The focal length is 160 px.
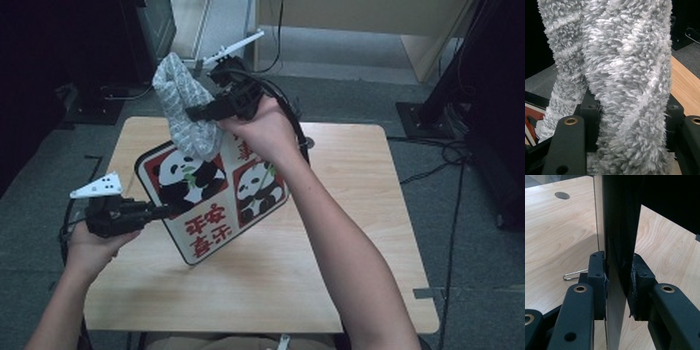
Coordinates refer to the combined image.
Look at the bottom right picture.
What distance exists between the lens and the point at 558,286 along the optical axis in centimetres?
27.6

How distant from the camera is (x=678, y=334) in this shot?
5.4cm

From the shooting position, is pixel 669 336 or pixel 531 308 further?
pixel 531 308

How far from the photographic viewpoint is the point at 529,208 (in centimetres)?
39.9

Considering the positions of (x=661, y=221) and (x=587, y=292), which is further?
(x=661, y=221)

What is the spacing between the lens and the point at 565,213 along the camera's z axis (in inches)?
17.16

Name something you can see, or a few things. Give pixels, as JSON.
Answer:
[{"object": "small wire clip", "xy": [574, 274]}]

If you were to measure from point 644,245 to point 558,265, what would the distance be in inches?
9.59

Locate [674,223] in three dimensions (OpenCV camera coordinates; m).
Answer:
(0.226, -0.145, 0.609)

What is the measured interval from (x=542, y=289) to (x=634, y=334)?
0.565 ft

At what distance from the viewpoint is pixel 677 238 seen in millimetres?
534

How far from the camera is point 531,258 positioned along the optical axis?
0.297 meters

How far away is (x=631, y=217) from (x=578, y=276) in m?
0.256

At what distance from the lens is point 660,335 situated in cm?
7.1

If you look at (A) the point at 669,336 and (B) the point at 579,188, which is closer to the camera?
(A) the point at 669,336

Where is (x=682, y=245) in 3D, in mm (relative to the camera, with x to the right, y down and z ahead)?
(217, -51, 513)

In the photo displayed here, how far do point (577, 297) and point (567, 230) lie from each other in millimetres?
349

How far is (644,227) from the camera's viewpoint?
20.37 inches
